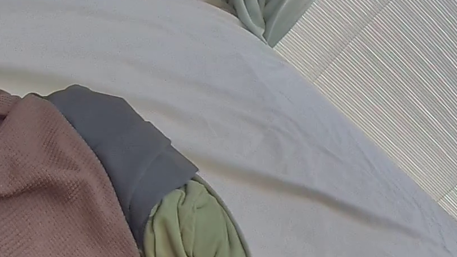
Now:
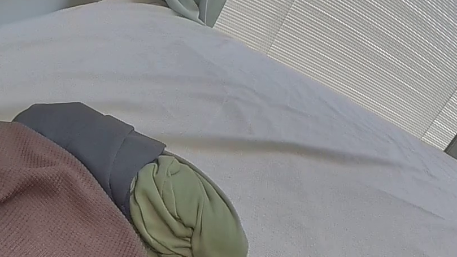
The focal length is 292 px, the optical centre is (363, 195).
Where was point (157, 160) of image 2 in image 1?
[186, 187]
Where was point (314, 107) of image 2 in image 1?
[350, 155]
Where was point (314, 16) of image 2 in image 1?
[371, 64]
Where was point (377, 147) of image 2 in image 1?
[401, 211]
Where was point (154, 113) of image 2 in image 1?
[195, 126]
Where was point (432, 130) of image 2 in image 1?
[452, 195]
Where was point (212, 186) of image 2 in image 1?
[235, 228]
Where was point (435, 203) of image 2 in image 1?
out of view
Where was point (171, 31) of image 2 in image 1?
[233, 41]
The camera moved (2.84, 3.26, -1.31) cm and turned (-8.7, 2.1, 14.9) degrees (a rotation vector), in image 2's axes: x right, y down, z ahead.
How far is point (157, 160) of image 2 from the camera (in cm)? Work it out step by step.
Match in image 1: (186, 187)
Lens distortion: too large to triangulate
Depth by eye ~ 23.3 cm
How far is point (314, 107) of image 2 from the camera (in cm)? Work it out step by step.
Match in image 1: (350, 155)
Lens distortion: small
With the camera's turn undone = (350, 155) rotated by (8.7, -2.1, -14.9) degrees = (323, 115)
Parallax in x = 323 - 314 = 9 px, too small to triangulate
Depth by eye ~ 74.9 cm
